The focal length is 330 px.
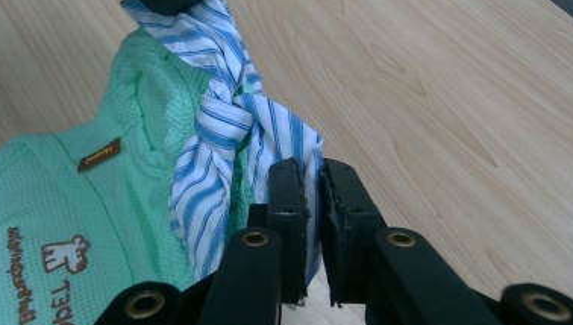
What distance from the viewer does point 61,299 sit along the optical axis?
0.172m

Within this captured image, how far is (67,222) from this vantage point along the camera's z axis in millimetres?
188

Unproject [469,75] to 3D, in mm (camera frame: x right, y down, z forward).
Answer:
(146, -70, 266)

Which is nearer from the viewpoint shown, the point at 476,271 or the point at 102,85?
the point at 476,271

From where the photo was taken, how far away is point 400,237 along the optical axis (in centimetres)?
7.1

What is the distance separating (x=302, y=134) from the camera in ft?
0.300

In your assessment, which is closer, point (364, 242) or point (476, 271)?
point (364, 242)

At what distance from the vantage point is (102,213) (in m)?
0.192

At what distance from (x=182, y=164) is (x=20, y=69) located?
21.2cm

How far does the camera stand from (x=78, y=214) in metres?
0.191

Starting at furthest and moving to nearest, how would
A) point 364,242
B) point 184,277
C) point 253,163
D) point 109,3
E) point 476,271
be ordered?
point 109,3, point 476,271, point 184,277, point 253,163, point 364,242

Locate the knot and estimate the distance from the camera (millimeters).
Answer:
(225, 110), 95 millimeters

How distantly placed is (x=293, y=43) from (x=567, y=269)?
0.791ft

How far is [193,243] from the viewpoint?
95 millimetres

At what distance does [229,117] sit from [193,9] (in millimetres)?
44

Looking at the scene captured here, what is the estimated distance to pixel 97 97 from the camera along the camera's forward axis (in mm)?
225

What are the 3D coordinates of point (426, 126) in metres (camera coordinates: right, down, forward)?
(0.102, -0.026, 0.241)

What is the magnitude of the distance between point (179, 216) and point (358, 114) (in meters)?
0.173
